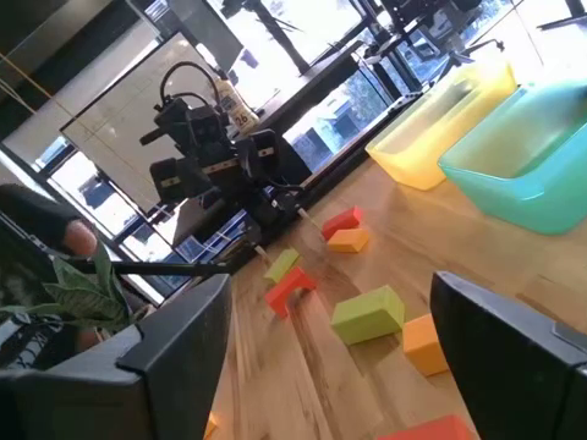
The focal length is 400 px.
narrower than 56 mm, the green block at [367, 318]?
Answer: Yes.
how big is the green block at [367, 318] lengthwise
I need it in mm.
Answer: Roughly 67 mm.
Which is farther from the spot the photo was taken from, the green block at [367, 318] or the teal bin at [565, 160]?
Answer: The green block.
How far is the red block at [296, 280] from me, looking through this camera (mm)?
Answer: Roughly 534 mm.
